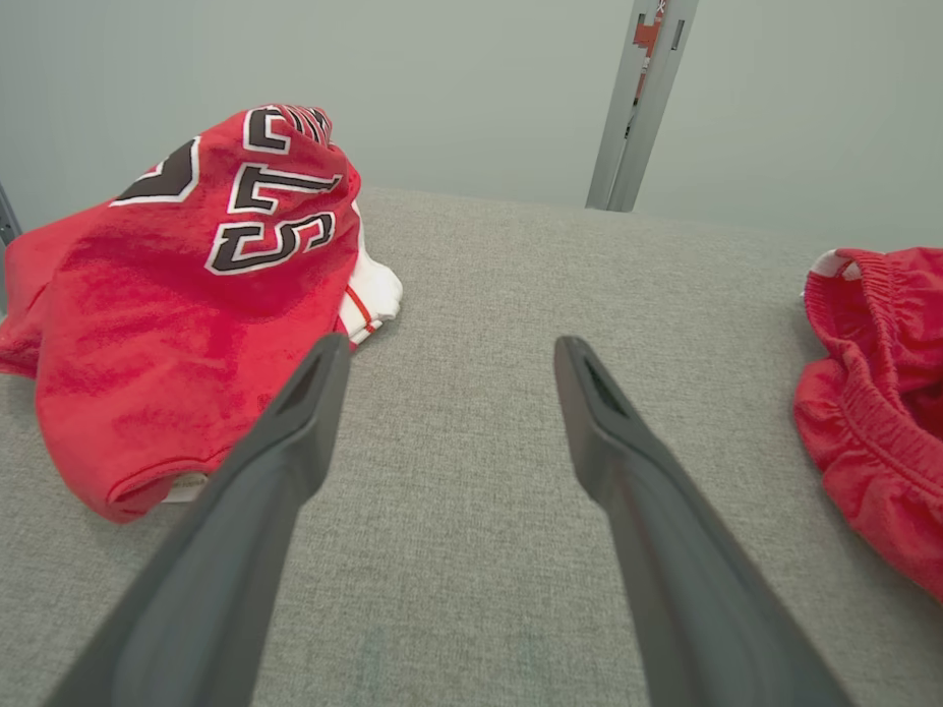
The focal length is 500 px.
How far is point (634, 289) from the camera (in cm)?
31.2
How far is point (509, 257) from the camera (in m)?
0.34
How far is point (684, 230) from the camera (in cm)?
40.4
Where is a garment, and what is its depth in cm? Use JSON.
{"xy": [180, 288], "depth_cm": 21.3}
